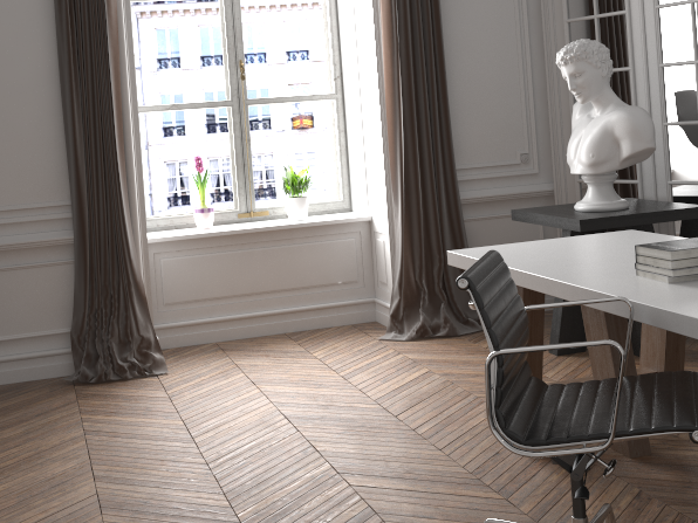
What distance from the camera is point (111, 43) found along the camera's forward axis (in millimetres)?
5692

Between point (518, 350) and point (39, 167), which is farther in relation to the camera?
point (39, 167)

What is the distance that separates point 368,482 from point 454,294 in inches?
103

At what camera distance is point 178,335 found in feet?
21.2

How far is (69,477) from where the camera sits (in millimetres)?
4220

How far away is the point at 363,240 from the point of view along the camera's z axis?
6775mm

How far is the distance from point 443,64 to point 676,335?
261 centimetres

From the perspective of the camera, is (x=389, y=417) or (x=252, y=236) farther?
(x=252, y=236)

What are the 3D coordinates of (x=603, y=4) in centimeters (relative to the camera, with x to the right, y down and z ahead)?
(153, -154, 610)

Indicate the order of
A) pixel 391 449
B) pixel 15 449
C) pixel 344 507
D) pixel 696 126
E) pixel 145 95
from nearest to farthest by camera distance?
pixel 344 507 → pixel 391 449 → pixel 15 449 → pixel 696 126 → pixel 145 95

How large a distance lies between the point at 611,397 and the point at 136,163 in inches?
145

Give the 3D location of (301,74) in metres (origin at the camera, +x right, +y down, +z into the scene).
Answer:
(-0.45, -1.77, 9.69)

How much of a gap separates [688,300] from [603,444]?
0.67 meters

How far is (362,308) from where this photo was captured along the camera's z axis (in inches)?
268

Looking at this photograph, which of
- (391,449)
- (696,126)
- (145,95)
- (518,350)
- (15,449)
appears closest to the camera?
(518,350)

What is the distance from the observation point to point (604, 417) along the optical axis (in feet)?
9.06

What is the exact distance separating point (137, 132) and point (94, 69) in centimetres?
44

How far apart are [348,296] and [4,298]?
216 centimetres

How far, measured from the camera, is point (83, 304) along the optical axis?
5.80 meters

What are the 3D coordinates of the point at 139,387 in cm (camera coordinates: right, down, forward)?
(-110, 66, 555)

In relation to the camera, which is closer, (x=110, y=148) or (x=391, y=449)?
(x=391, y=449)

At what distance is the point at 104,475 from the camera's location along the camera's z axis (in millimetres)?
4223

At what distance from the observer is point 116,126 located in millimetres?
5746
